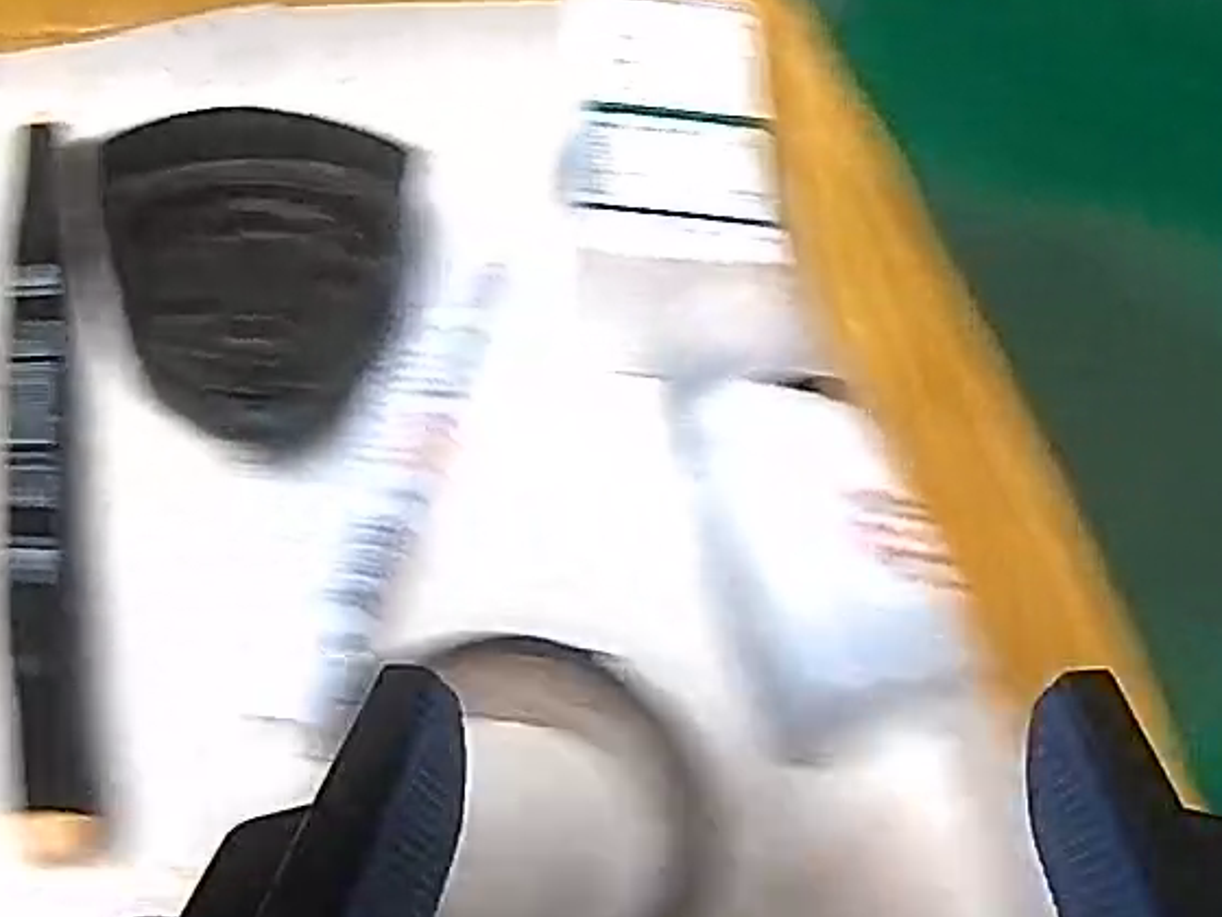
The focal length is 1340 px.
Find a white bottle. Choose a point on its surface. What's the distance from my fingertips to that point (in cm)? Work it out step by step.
Where the fingertips would meet: at (742, 696), depth ≈ 13.1 cm
White bottle: at (821, 568), depth ≈ 20.0 cm
Forward = object depth - fingertip depth = 20.0 - 13.1 = 6.9 cm
Right of the fingertips ≈ 1.2 cm
Down from the fingertips ≈ -0.1 cm
Total distance = sqrt(forward^2 + right^2 + down^2) = sqrt(6.9^2 + 1.2^2 + (-0.1)^2) = 7.0 cm
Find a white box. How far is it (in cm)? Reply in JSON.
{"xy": [673, 121], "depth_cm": 24.8}
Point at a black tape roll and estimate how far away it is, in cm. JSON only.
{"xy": [548, 841], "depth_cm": 19.1}
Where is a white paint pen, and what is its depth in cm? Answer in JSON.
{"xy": [396, 503], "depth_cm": 21.2}
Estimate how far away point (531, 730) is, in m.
0.201
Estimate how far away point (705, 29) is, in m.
0.266
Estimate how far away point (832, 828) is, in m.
0.202
